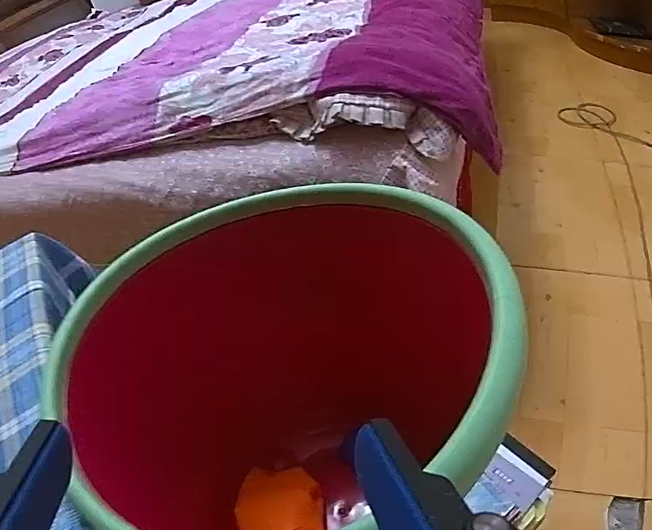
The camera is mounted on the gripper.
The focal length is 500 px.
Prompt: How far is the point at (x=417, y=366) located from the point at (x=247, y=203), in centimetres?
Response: Roughly 17 centimetres

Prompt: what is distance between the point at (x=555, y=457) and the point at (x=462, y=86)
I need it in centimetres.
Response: Roughly 57 centimetres

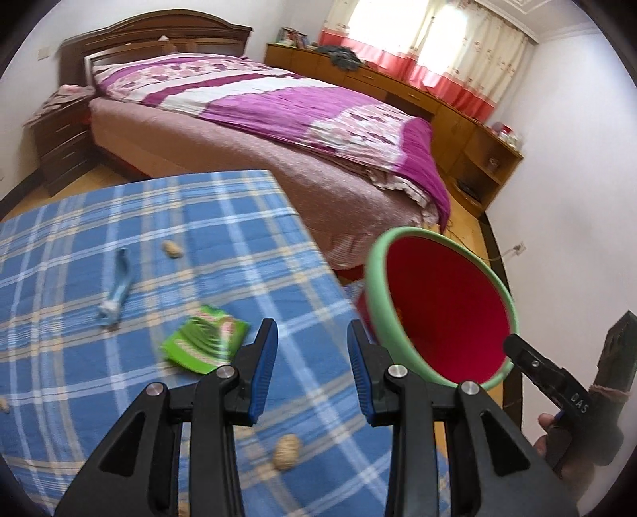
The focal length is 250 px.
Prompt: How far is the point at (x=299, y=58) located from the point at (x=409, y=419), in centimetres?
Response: Roughly 342 centimetres

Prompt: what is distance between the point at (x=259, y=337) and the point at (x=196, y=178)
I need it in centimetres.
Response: Roughly 31 centimetres

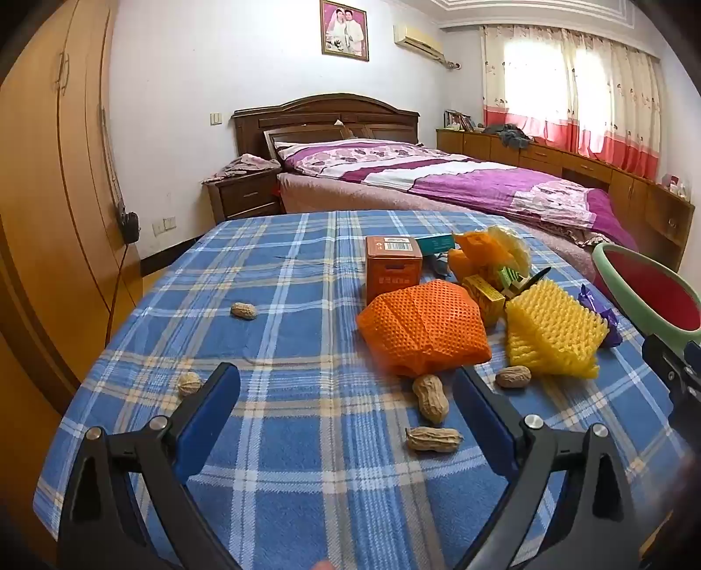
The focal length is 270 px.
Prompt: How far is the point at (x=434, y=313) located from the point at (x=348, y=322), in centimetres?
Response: Roughly 8 centimetres

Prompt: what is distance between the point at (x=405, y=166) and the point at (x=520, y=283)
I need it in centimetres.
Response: Roughly 146 centimetres

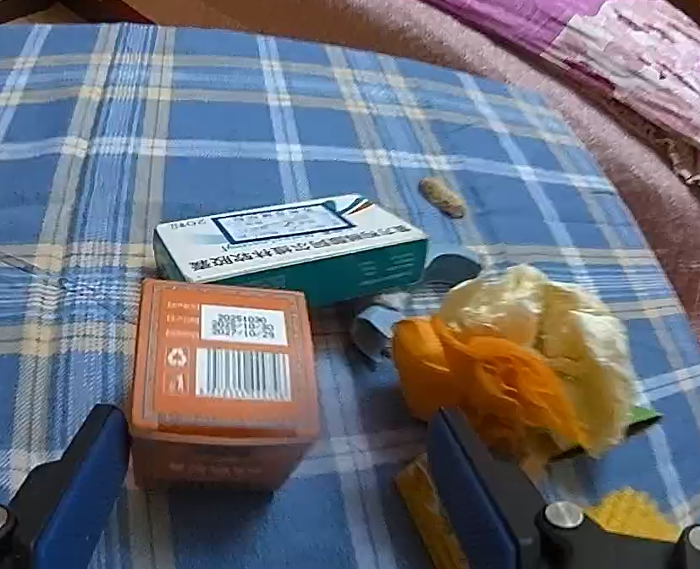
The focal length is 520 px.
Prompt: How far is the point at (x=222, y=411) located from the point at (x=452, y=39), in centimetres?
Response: Roughly 73 centimetres

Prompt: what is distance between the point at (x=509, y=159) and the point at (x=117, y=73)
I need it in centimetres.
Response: Roughly 24 centimetres

